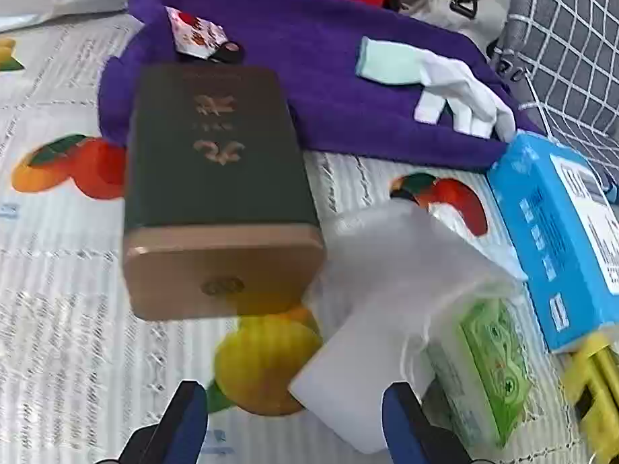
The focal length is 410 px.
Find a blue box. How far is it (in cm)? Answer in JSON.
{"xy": [564, 235], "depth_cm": 22.8}
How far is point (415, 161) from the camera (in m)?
0.286
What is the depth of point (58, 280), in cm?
18.6
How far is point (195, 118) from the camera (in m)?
0.173
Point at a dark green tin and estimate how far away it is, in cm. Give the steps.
Pixel: (214, 183)
Opposite edges: (125, 192), (309, 184)
Size in pixels = sqrt((309 - 125)^2 + (192 - 184)^2) = 184 px
True size: about 7.5 cm
Depth = focal length * true size / size in pixels = 410 * 7.5 / 184 = 16.7 cm
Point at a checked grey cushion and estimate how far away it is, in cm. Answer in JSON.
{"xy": [570, 14], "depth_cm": 31.8}
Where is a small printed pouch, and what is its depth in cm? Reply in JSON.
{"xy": [202, 31], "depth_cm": 28.8}
